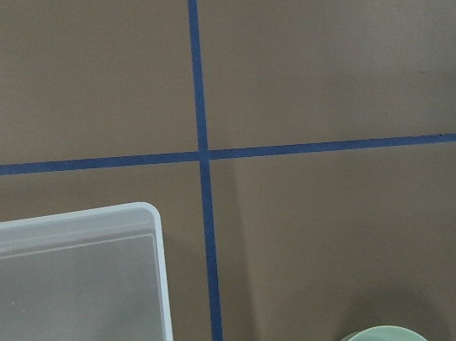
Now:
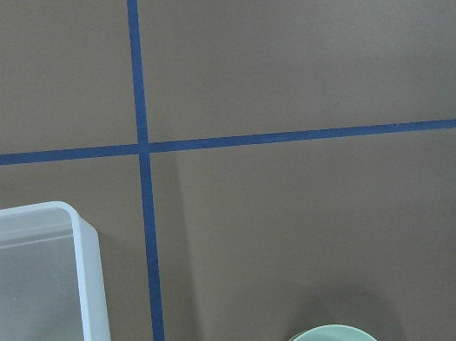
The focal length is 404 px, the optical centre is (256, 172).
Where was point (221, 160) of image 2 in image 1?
[275, 168]
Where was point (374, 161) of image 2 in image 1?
[421, 171]
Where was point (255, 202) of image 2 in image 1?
[308, 208]
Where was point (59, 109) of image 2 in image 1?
[127, 118]
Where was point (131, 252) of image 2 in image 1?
[192, 253]
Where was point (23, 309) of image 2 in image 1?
[94, 304]
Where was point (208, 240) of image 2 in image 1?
[264, 244]
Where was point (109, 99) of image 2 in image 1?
[172, 109]
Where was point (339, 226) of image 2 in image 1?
[387, 232]
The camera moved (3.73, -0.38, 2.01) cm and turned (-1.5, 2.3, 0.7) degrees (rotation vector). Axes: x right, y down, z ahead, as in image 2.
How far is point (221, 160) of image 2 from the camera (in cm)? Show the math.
Match in image 1: (275, 168)
Lens distortion: small
Corrected for the turn = (275, 168) rotated by (1.5, -2.3, -0.7) degrees = (259, 157)
Disparity in x = 259 − 221 = 38 px
Pixels from centre = 259 − 256 = 3 px
Depth = (focal length × move right − pixels from centre × move ahead) ÷ disparity = (404 × 3.73 − 3 × 2.01) ÷ 38 = (1506.92 − 6.03) ÷ 38 = 1500.89 ÷ 38 = 39.5 cm
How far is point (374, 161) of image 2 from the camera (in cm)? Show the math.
Match in image 1: (421, 171)
Lens distortion: small
Corrected for the turn = (421, 171) rotated by (1.5, -2.3, -0.7) degrees = (402, 159)
Disparity in x = 402 − 374 = 28 px
Pixels from centre = 402 − 256 = 146 px
Depth = (focal length × move right − pixels from centre × move ahead) ÷ disparity = (404 × 3.73 − 146 × 2.01) ÷ 28 = (1506.92 − 293.46) ÷ 28 = 1213.46 ÷ 28 = 43.3 cm
